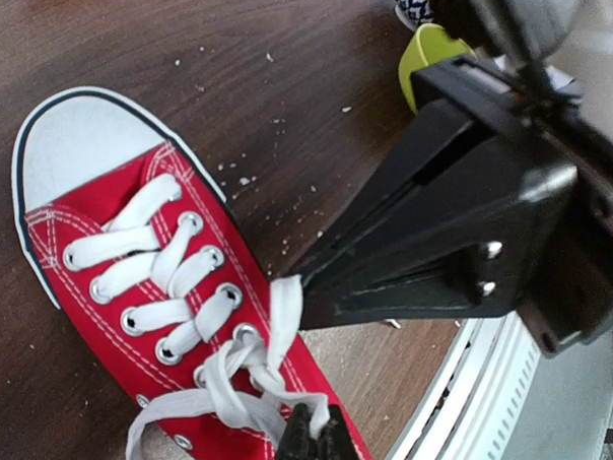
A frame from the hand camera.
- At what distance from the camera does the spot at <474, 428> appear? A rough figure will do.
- About 22 cm.
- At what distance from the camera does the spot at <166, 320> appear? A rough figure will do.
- About 11 cm.
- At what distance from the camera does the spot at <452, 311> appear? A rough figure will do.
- About 11 cm.
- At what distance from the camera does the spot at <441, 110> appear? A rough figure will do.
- About 9 cm.
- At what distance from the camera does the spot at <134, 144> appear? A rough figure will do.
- About 12 cm.
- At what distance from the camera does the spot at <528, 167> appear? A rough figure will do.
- About 7 cm.
